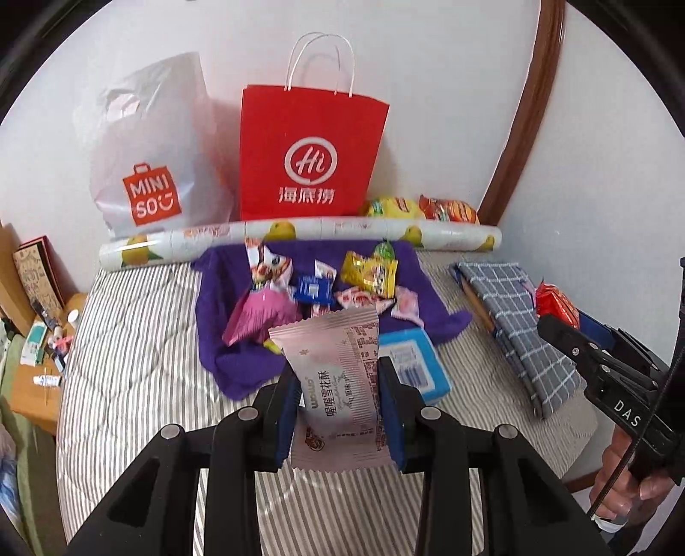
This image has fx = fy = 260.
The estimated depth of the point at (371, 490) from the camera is 22 cm.
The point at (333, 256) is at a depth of 44 cm.
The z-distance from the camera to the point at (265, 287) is 29 cm.
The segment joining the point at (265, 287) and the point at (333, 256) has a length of 18 cm.
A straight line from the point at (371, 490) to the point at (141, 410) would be 27 cm long.
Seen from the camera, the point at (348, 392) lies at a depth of 10 cm.
